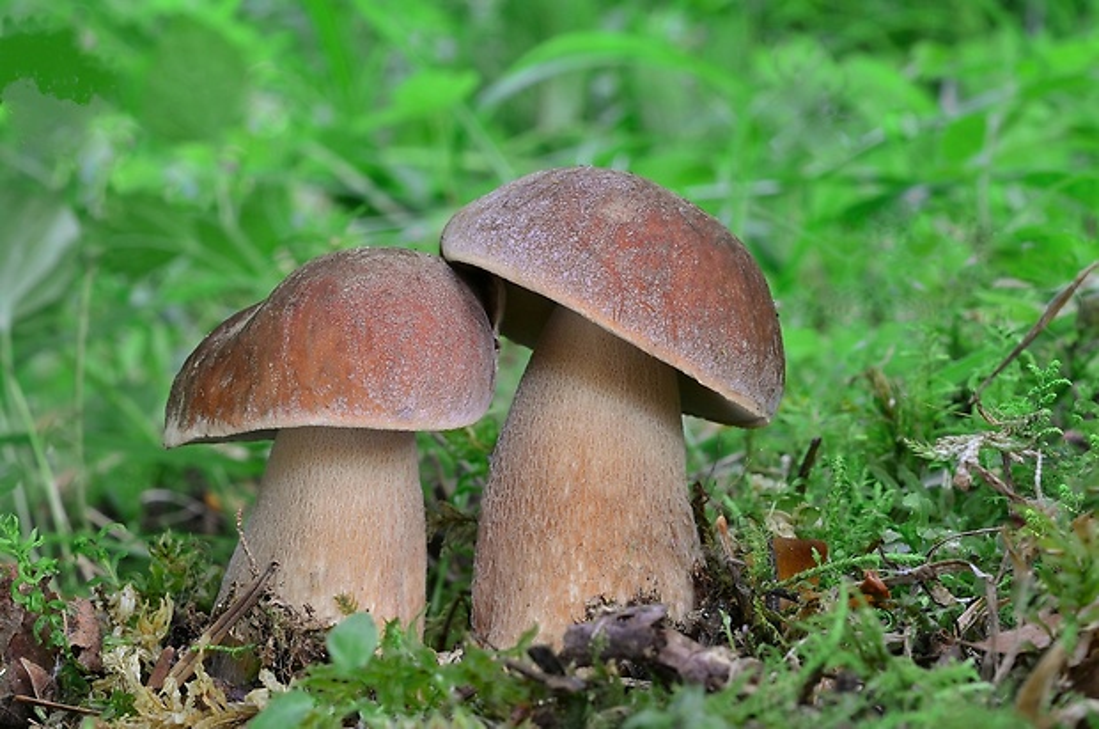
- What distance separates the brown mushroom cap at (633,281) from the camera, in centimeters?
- Roughly 39.8cm from the viewpoint.
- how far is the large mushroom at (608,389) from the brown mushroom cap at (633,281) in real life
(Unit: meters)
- Close to 0.057m.
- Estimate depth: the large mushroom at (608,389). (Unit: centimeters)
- Maybe 44.6cm.
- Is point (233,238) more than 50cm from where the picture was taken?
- yep
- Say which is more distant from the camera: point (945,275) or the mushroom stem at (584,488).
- Point (945,275), I'd say.
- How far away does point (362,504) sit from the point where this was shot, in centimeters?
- It's about 44.1cm away.
